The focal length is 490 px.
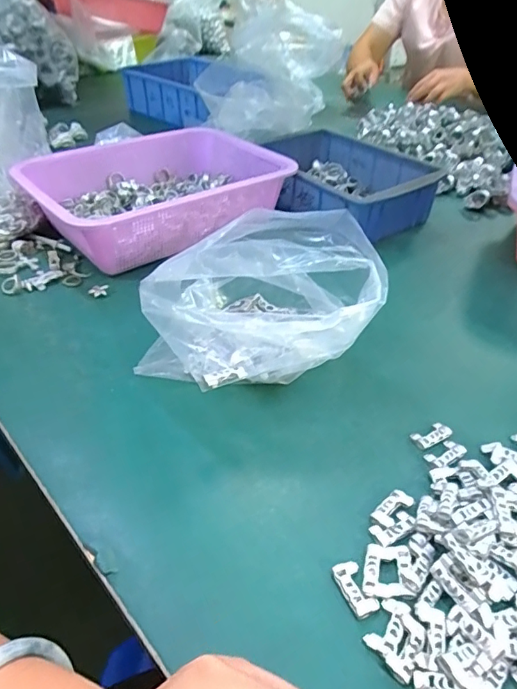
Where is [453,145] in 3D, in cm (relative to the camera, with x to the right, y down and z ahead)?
(33.2, -33.9, 83.0)

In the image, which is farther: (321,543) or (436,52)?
(436,52)

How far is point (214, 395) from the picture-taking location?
15.88 inches

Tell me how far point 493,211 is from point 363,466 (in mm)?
516

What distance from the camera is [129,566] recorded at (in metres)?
0.294

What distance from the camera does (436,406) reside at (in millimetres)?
403

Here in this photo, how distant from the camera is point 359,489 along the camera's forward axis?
33.9cm

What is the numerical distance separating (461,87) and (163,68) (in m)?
0.652

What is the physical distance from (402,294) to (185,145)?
0.408 m

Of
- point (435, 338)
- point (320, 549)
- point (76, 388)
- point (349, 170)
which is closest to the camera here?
point (320, 549)

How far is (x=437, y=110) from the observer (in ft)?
2.988

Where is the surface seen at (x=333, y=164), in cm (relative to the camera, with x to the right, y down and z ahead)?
(11.0, -26.6, 72.1)

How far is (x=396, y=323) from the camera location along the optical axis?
495 millimetres

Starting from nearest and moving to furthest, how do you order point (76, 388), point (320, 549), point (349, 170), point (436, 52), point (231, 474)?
point (320, 549) < point (231, 474) < point (76, 388) < point (349, 170) < point (436, 52)

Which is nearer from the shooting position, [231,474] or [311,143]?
[231,474]

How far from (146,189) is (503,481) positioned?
55.8 centimetres

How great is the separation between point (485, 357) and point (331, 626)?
0.292 metres

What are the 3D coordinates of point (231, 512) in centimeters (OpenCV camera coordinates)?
(-1.8, 11.2, 32.6)

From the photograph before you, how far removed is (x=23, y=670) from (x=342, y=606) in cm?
16.3

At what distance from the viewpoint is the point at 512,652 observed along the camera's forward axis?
25.2cm

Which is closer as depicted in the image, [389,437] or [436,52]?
[389,437]

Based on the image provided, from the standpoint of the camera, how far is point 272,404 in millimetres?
404

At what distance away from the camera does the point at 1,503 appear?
1189 millimetres
